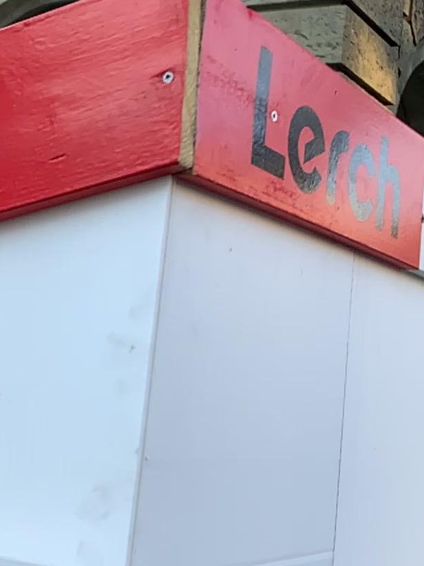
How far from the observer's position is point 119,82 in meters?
0.80

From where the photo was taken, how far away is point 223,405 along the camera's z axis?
0.88m

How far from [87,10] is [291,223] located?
0.26 m

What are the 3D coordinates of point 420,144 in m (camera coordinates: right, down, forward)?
(0.24, -0.16, 1.24)

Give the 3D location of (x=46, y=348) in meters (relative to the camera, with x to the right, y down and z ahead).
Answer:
(-0.12, 0.05, 0.83)

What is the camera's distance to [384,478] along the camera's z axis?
3.92ft

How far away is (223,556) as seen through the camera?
2.91ft

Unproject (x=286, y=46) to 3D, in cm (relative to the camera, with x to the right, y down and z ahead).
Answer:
(6, -20, 91)

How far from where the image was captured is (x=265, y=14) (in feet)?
5.15

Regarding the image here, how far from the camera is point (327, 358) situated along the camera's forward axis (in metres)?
1.06

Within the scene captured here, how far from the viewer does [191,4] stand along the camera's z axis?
80 centimetres

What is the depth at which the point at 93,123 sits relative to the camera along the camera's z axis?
0.80m

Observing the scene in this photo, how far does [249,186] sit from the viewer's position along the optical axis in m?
0.87
